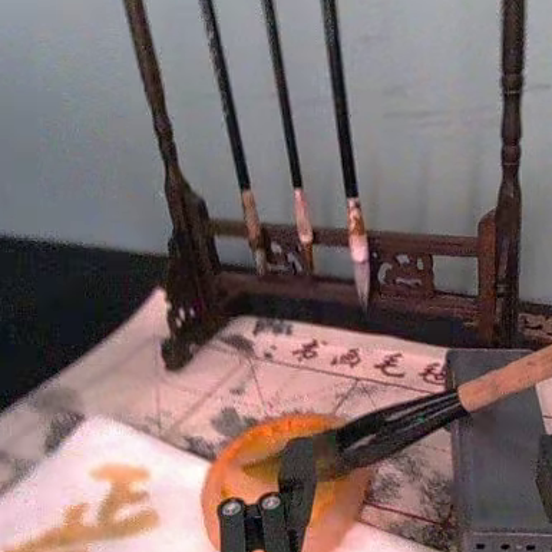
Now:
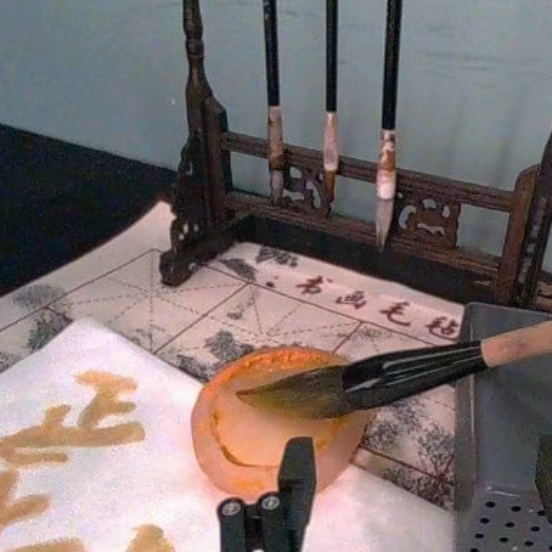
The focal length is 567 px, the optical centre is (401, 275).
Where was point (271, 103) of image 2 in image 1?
[243, 189]
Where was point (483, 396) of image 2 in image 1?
[469, 440]
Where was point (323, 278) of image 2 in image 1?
[317, 342]
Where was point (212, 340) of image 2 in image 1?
[217, 418]
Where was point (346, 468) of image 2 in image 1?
[352, 526]
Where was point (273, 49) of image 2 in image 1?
[236, 140]
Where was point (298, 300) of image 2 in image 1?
[296, 366]
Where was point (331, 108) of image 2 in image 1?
[298, 185]
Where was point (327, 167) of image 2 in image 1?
[303, 239]
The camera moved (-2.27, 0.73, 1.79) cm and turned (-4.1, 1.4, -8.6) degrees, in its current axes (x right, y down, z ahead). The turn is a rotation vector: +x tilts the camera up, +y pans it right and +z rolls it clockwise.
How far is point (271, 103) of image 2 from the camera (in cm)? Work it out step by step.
Match in image 1: (243, 189)
Lens distortion: small
Corrected for the turn = (243, 189) rotated by (4.1, -1.4, 8.6) degrees = (244, 122)
Parallax in x = 244 - 271 = -27 px
Pixels from centre = 244 - 401 = -157 px
Depth = (focal length * move right - pixels from centre * move ahead) / parallax = (567 * (-2.27) - (-157) * 1.79) / (-27) = (-1287.09 - (-281.03)) / (-27) = -1006.06 / (-27) = 37.3 cm
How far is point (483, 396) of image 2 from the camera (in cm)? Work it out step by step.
Match in image 1: (469, 440)
Lens distortion: small
Corrected for the turn = (469, 440) rotated by (4.1, -1.4, 8.6) degrees = (432, 404)
Parallax in x = 432 - 483 = -51 px
Pixels from centre = 432 - 401 = 31 px
Depth = (focal length * move right - pixels from centre * move ahead) / parallax = (567 * (-2.27) - 31 * 1.79) / (-51) = (-1287.09 - 55.49) / (-51) = -1342.58 / (-51) = 26.3 cm
